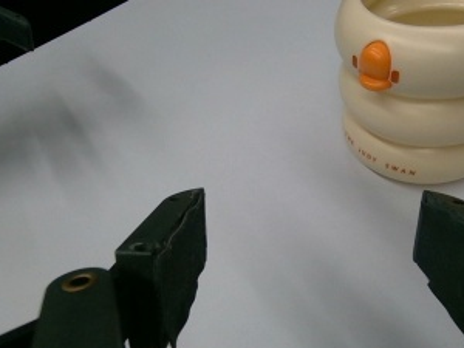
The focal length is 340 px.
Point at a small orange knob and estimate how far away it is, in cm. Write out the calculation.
Position in the image: (375, 64)
Opposite edges: (375, 42), (375, 90)
Apparent size = 90 − 42 = 48 px
True size ≈ 2.1 cm
Distance = focal length × true size ÷ apparent size = 340 × 2.1 ÷ 48 = 14.9 cm
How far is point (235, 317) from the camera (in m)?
0.184
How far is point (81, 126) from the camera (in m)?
0.334
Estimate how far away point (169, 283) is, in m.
0.071
